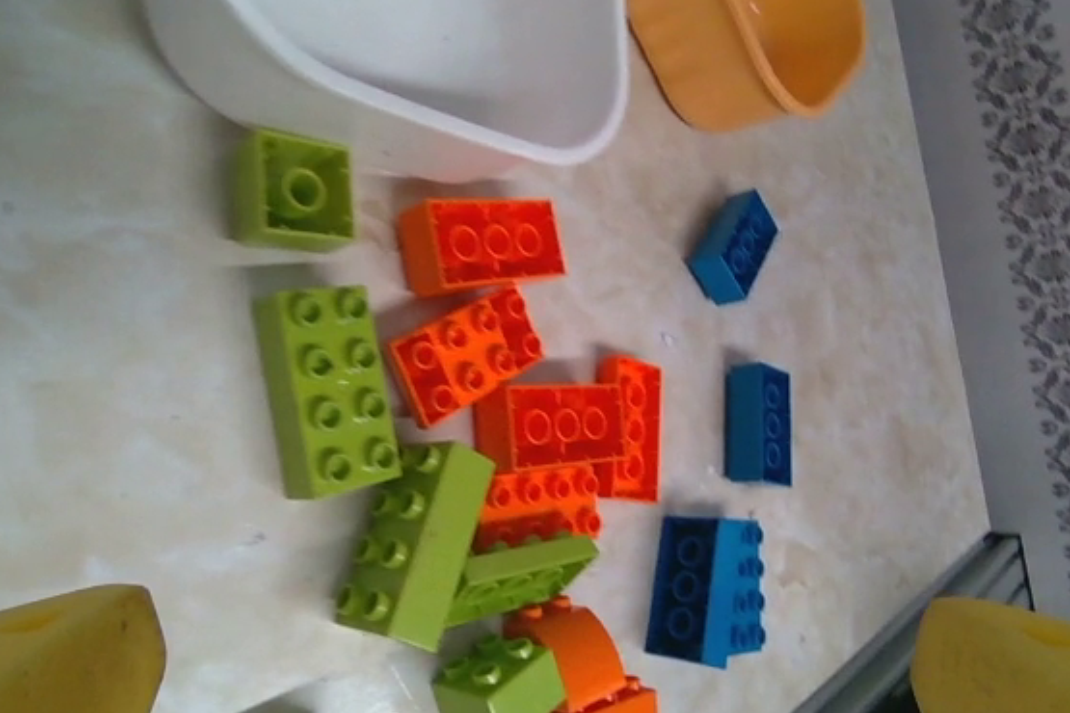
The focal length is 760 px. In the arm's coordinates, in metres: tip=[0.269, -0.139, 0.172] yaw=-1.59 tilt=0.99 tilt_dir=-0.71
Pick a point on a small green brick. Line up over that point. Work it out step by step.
Small green brick: pixel (496, 692)
Spot straight below the gripper: (129, 579)
Gap right in the picture ≈ 0.106 m
Gap up in the picture ≈ -0.037 m
Picture right, in the arm's axes = (cos(yaw), sin(yaw)) = (cos(-1.59), sin(-1.59)) = (-0.019, -1.000)
Picture up, in the arm's axes = (-sin(yaw), cos(yaw)) = (1.000, -0.019)
Move = gap right × picture right + gap up × picture up = 0.106 × (-0.019, -1.000) + (-0.037) × (1.000, -0.019) = (-0.039, -0.105) m
Target = tip + move = (0.269, -0.139) + (-0.039, -0.105) = (0.230, -0.244) m
Length of the move = √((-0.039)² + (-0.105)²) = 0.112 m
Lined up before moving (within 0.02 m)? 0.112 ≥ 0.02, so no
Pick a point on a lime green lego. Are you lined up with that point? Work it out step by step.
Lime green lego: pixel (317, 332)
Spot straight below the gripper: (129, 579)
Gap right in the picture ≈ 0.039 m
Gap up in the picture ≈ 0.073 m
Picture right, in the arm's axes = (cos(yaw), sin(yaw)) = (cos(-1.59), sin(-1.59)) = (-0.019, -1.000)
Picture up, in the arm's axes = (-sin(yaw), cos(yaw)) = (1.000, -0.019)
Move = gap right × picture right + gap up × picture up = 0.039 × (-0.019, -1.000) + 0.073 × (1.000, -0.019) = (0.072, -0.040) m
Target = tip + move = (0.269, -0.139) + (0.072, -0.040) = (0.341, -0.179) m
Length of the move = √(0.072² + (-0.040)²) = 0.082 m
Lined up (within 0.02 m)? 0.082 ≥ 0.02, so no
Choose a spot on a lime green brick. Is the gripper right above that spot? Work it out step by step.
Lime green brick: pixel (295, 187)
Spot straight below the gripper: (129, 579)
Gap right in the picture ≈ 0.029 m
Gap up in the picture ≈ 0.119 m
Picture right, in the arm's axes = (cos(yaw), sin(yaw)) = (cos(-1.59), sin(-1.59)) = (-0.019, -1.000)
Picture up, in the arm's axes = (-sin(yaw), cos(yaw)) = (1.000, -0.019)
Move = gap right × picture right + gap up × picture up = 0.029 × (-0.019, -1.000) + 0.119 × (1.000, -0.019) = (0.118, -0.031) m
Target = tip + move = (0.269, -0.139) + (0.118, -0.031) = (0.387, -0.170) m
Length of the move = √(0.118² + (-0.031)²) = 0.122 m
Lined up (within 0.02 m)? 0.122 ≥ 0.02, so no
